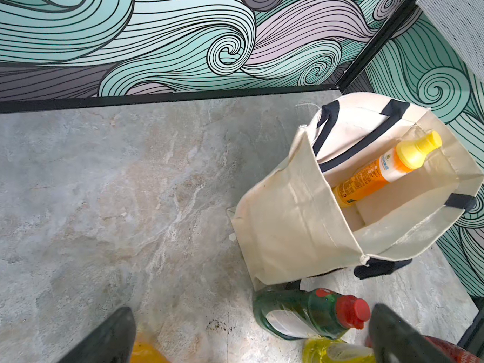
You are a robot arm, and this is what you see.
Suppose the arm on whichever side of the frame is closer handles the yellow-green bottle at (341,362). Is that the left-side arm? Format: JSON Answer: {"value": "no"}
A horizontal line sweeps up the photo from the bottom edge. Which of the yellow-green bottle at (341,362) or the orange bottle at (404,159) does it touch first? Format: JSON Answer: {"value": "the yellow-green bottle"}
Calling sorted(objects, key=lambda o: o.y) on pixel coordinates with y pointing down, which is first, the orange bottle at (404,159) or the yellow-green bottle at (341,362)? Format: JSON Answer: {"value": "the orange bottle"}
